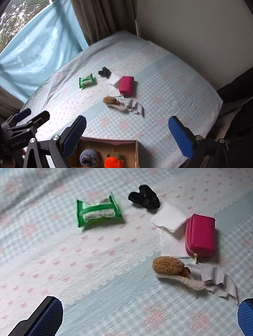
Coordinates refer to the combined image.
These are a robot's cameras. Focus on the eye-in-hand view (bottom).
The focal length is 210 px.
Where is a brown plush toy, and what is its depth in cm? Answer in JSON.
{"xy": [170, 266], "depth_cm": 42.0}
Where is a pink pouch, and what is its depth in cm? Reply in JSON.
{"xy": [200, 235], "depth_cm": 46.9}
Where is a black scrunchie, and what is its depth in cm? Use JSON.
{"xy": [144, 196], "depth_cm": 53.1}
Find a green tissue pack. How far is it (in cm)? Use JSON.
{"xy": [98, 210], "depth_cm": 48.1}
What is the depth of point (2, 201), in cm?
48.6
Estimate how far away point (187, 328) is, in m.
0.401
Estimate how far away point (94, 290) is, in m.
0.426
